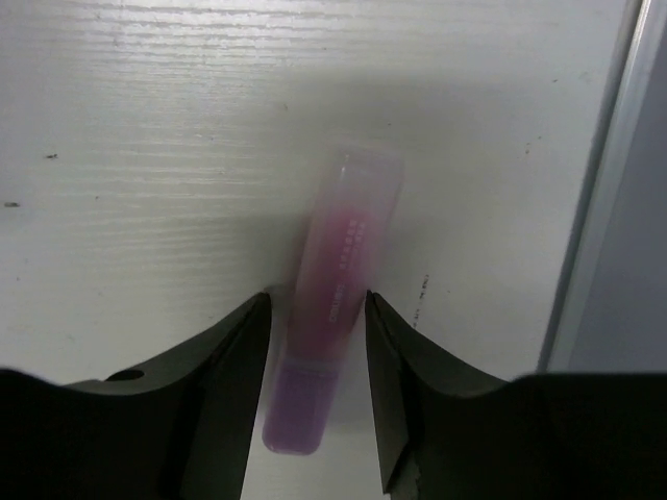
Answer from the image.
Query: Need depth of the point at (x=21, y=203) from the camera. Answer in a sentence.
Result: Judging by eye, the point at (x=21, y=203) is 5.1 inches from the camera.
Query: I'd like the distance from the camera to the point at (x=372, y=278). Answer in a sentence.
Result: The distance from the camera to the point at (x=372, y=278) is 5.9 inches.
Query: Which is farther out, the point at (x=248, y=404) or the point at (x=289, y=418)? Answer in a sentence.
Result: Ranking the point at (x=248, y=404) and the point at (x=289, y=418) by depth, the farther comes out as the point at (x=289, y=418).
